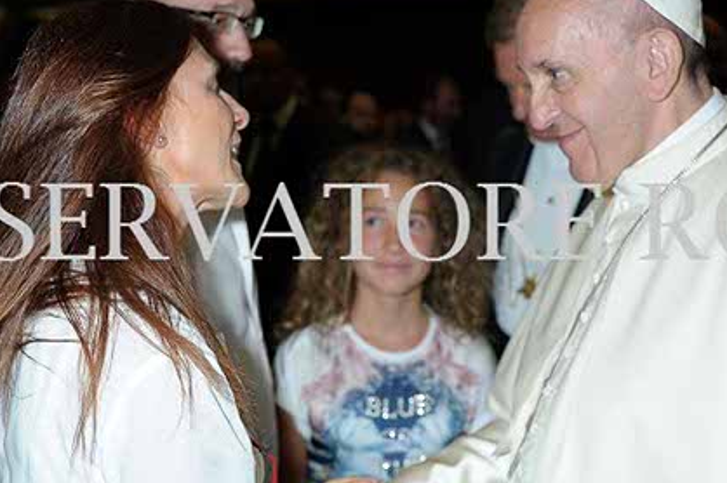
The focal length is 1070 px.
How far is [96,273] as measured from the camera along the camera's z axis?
1404 millimetres

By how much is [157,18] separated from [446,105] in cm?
806

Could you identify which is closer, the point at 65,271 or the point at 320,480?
the point at 65,271

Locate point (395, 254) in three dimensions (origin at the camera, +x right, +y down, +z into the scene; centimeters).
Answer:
(9, 3, 285)

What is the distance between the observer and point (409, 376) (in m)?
2.78

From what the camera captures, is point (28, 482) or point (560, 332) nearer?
point (28, 482)

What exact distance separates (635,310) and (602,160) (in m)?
0.30

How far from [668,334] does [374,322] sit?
1.25 metres

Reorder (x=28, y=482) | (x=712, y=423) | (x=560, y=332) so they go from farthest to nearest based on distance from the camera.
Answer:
(x=560, y=332), (x=712, y=423), (x=28, y=482)

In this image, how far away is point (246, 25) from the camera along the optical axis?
271cm

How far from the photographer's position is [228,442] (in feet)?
4.46

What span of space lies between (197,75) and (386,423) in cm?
139

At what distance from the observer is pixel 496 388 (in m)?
2.34

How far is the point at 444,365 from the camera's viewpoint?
283 cm

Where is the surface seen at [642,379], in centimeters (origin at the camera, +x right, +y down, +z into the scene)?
(45, 22, 172)

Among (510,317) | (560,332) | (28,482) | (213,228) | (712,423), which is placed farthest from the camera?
(510,317)

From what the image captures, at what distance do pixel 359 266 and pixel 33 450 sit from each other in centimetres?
159

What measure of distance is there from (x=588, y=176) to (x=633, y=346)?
1.31ft

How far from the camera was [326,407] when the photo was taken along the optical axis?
9.02ft

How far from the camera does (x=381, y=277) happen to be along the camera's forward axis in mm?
2844

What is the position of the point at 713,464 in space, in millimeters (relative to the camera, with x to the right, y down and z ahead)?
(537, 342, 1632)

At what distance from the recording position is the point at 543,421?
1.91m
